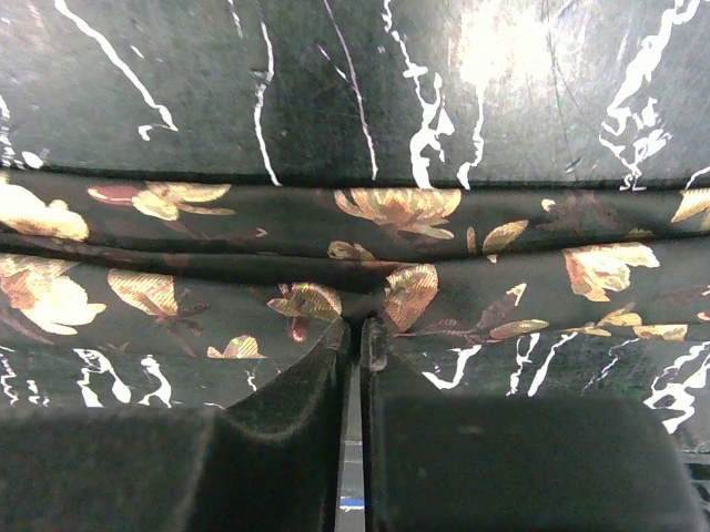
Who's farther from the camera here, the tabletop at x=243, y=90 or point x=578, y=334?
Point x=578, y=334
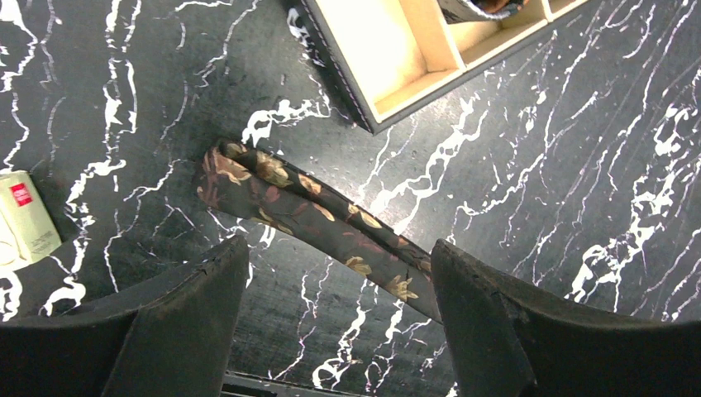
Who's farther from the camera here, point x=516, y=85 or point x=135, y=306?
Point x=516, y=85
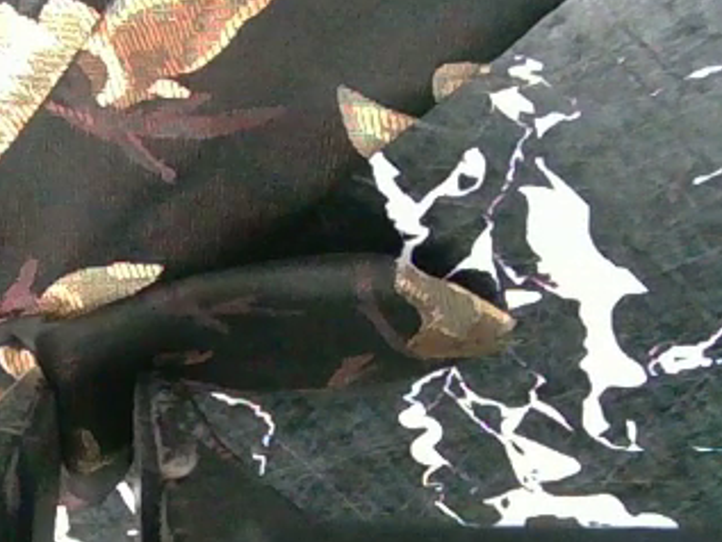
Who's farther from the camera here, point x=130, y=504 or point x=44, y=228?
Point x=130, y=504
